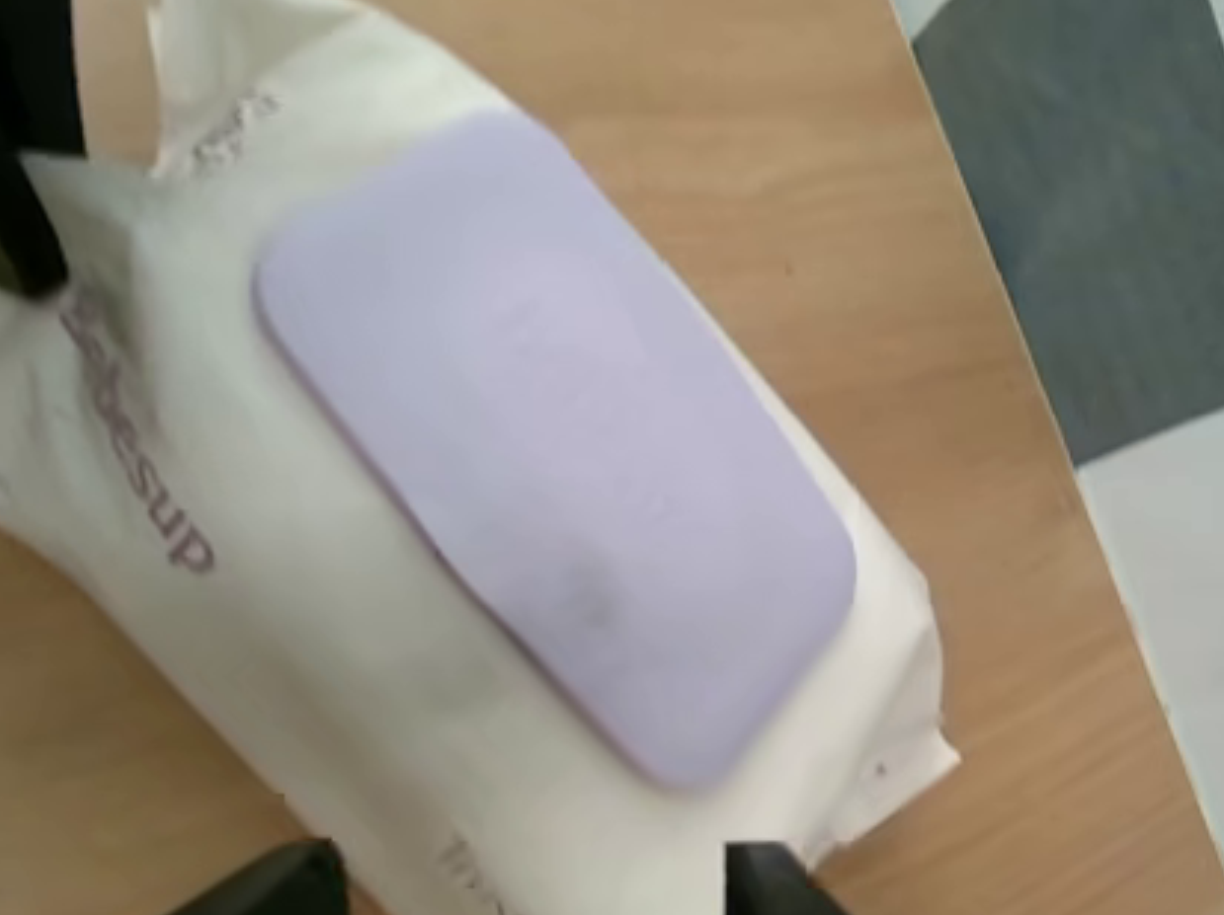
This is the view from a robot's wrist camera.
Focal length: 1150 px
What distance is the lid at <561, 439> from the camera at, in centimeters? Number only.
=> 19.1
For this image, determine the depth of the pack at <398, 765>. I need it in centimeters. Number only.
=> 18.1
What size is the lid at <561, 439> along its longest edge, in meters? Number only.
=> 0.112
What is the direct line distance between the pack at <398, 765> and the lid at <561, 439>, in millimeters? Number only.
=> 59
